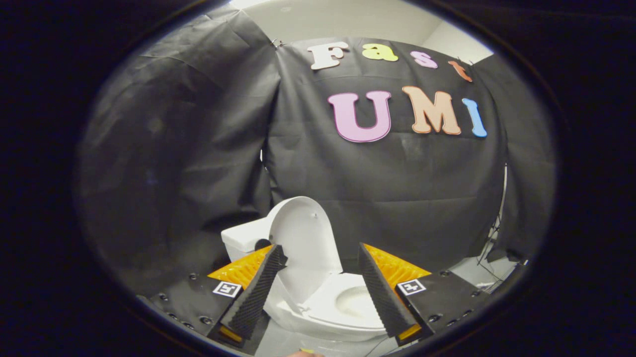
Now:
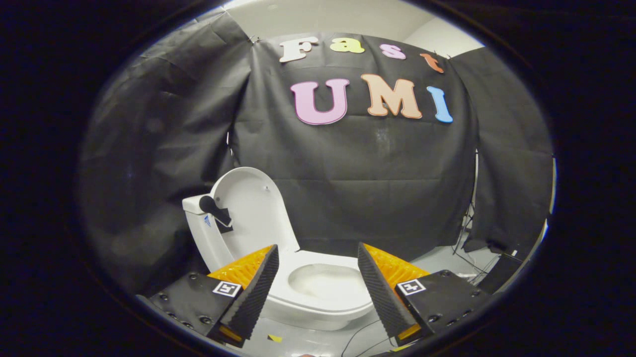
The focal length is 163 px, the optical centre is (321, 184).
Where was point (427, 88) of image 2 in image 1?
[462, 100]
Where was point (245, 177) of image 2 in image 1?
[296, 207]
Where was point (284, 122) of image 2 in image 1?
[323, 138]
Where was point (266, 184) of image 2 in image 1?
[314, 211]
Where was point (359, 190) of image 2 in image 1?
[402, 210]
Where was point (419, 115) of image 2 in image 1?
[458, 131]
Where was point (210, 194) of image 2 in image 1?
[266, 234]
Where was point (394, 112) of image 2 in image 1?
[436, 128]
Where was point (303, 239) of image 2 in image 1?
[343, 259]
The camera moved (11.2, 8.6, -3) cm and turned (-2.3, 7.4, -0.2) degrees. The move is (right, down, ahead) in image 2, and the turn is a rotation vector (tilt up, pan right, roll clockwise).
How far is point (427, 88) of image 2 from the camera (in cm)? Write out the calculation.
Same point in image 1: (462, 100)
Lens distortion: too large to triangulate
Estimated depth ≈ 64.8 cm
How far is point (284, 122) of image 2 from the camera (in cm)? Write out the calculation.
Same point in image 1: (323, 138)
Lens distortion: too large to triangulate
Estimated depth ≈ 78.6 cm
